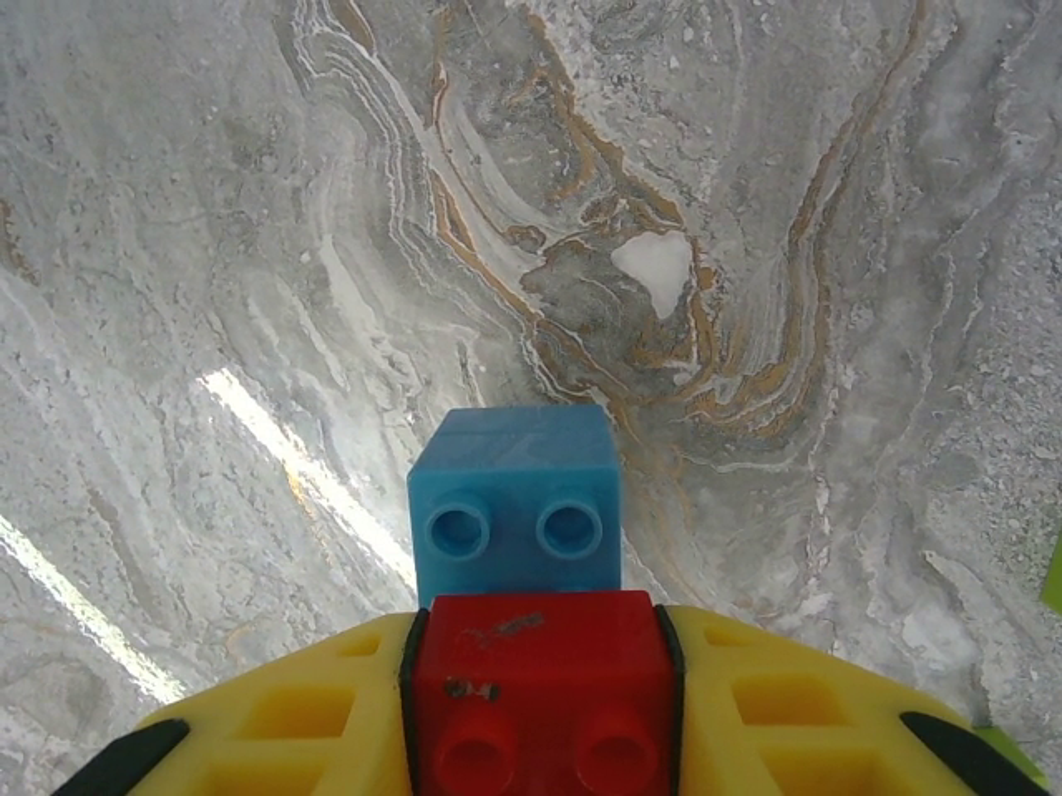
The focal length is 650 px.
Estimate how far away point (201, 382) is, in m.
0.174
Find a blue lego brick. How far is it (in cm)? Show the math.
Location: (515, 488)
Endpoints: (410, 511), (621, 491)
Apparent span = sqrt((621 - 410)^2 + (511 - 491)^2) = 212 px
Actual span: about 3.1 cm
Depth = focal length * actual span / apparent span = 650 * 3.1 / 212 = 9.5 cm
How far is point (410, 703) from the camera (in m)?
0.074
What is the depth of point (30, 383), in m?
0.176
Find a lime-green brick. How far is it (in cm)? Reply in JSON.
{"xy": [1004, 747], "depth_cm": 5.6}
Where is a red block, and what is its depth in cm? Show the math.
Location: (543, 692)
Endpoints: (412, 693), (676, 693)
Apparent span = 676 - 412 = 264 px
Actual span: about 3.1 cm
Depth = focal length * actual span / apparent span = 650 * 3.1 / 264 = 7.6 cm
